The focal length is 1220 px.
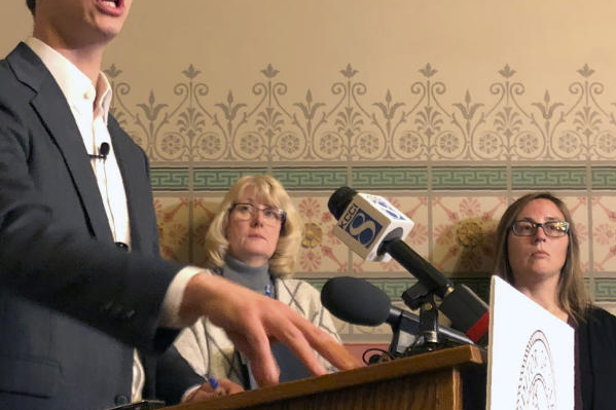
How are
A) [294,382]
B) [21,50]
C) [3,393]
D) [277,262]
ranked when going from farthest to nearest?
[277,262] → [21,50] → [3,393] → [294,382]

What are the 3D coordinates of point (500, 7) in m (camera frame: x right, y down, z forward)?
(0.70, -0.72, 4.43)

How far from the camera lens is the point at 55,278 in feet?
4.50

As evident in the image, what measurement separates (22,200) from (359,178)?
2.87 m

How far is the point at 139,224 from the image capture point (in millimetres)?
1816

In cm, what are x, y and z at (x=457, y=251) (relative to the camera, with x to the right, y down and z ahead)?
(52, 16, 428)

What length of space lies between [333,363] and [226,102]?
10.2ft

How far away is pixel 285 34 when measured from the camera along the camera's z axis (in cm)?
437

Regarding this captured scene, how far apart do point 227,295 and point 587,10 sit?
136 inches

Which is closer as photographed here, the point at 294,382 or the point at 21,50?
the point at 294,382

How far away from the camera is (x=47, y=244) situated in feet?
4.57

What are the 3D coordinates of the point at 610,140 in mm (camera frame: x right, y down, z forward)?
(1076, -231, 4362)

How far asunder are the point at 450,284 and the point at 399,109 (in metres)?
2.76

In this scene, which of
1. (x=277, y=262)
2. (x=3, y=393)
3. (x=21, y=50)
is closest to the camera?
(x=3, y=393)

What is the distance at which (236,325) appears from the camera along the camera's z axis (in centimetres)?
126

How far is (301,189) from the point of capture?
4281mm

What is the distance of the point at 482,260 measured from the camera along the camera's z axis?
4.28 metres

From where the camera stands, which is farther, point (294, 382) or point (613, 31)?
point (613, 31)

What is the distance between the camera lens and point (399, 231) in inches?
65.2

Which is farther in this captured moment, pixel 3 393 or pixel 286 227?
pixel 286 227

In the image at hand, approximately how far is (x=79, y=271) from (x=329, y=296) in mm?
326

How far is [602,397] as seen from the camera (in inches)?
156

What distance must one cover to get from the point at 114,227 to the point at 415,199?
2.58 m
